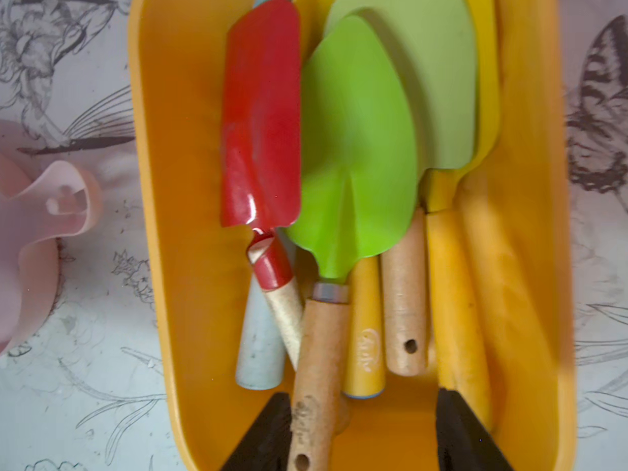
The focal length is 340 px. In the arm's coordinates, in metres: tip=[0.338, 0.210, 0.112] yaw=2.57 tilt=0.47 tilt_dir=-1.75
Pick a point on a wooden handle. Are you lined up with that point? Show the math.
Wooden handle: at (405, 269)
Spot straight below the gripper: (396, 322)
Offset right in the picture ≈ 0.004 m
Offset up in the picture ≈ 0.025 m
Picture right, in the arm's axes = (cos(yaw), sin(yaw)) = (cos(2.57), sin(2.57)) = (-0.841, 0.541)
Picture up, in the arm's axes = (-sin(yaw), cos(yaw)) = (-0.541, -0.841)
Move = offset right × picture right + offset up × picture up = 0.004 × (-0.841, 0.541) + 0.025 × (-0.541, -0.841) = (-0.017, -0.019) m
Goal = tip + move = (0.338, 0.210) + (-0.017, -0.019) = (0.321, 0.191) m
Distance to move = √((-0.017)² + (-0.019)²) = 0.025 m
Lined up (within 0.02 m)? 0.025 ≥ 0.02, so no
